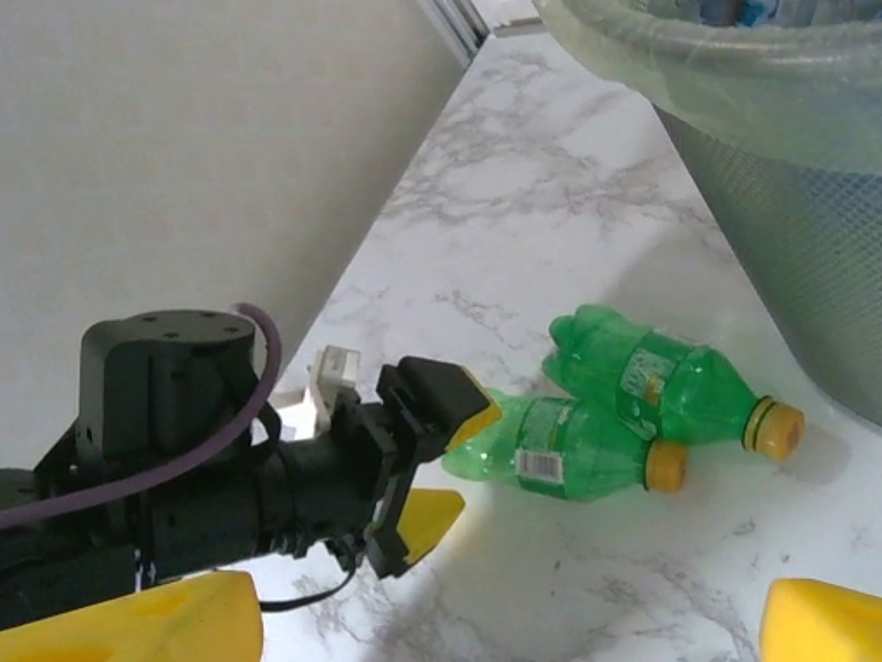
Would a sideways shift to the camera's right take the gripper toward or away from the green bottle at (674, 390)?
toward
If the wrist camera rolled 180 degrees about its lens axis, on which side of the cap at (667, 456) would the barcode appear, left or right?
right
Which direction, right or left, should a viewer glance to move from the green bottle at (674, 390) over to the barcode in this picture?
left
